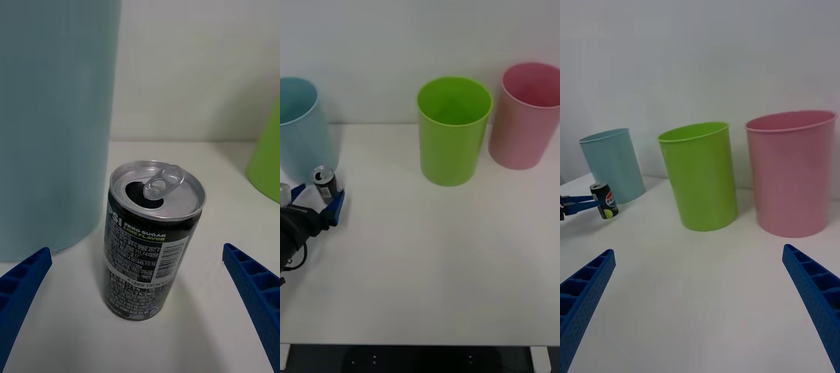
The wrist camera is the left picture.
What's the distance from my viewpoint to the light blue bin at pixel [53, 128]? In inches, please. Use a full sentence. The distance from the camera to the light blue bin at pixel [53, 128] is 5.3 inches.
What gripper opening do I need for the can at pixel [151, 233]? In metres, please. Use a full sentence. From the image, the width of the can at pixel [151, 233] is estimated at 0.048 metres.
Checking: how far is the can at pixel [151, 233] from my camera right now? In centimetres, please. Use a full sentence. Seen from the camera, the can at pixel [151, 233] lies at a depth of 10.7 centimetres.
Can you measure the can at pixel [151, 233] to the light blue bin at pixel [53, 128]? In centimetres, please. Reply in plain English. Straight-line distance, the can at pixel [151, 233] to the light blue bin at pixel [53, 128]: 8.5 centimetres.
